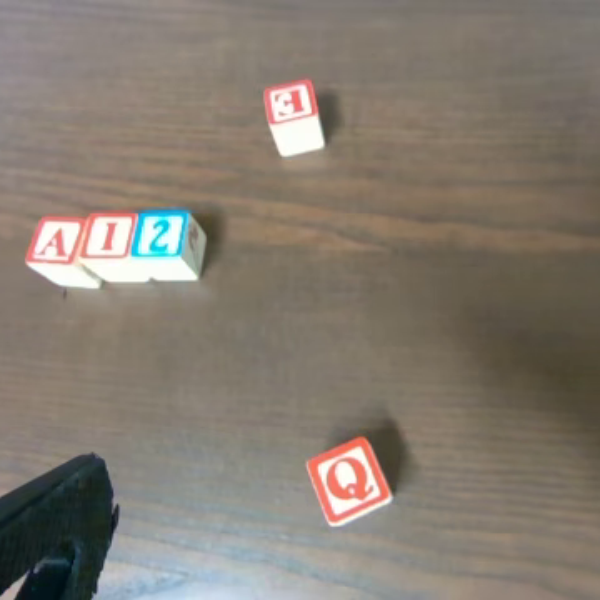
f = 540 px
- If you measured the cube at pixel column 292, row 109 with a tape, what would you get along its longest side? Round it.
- about 4 centimeters
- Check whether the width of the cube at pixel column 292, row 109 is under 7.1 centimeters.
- yes
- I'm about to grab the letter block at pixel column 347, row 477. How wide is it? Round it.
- about 3 centimeters
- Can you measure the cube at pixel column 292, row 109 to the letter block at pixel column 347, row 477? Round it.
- about 21 centimeters
